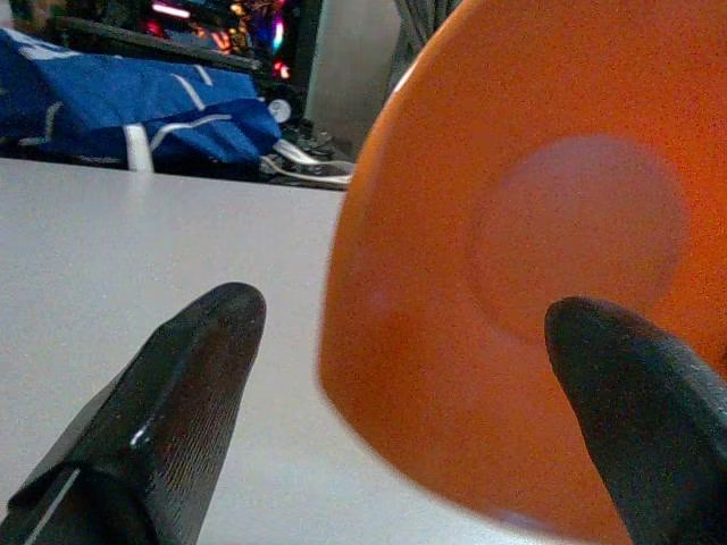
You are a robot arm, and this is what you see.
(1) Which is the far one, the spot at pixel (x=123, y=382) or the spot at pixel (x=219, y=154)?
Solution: the spot at pixel (x=219, y=154)
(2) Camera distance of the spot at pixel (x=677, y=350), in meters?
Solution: about 0.072 metres
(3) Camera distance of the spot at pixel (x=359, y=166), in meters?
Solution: about 0.112 metres
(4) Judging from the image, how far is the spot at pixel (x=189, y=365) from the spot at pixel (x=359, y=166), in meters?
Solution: about 0.064 metres
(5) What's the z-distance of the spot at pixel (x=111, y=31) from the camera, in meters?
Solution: about 0.855 metres
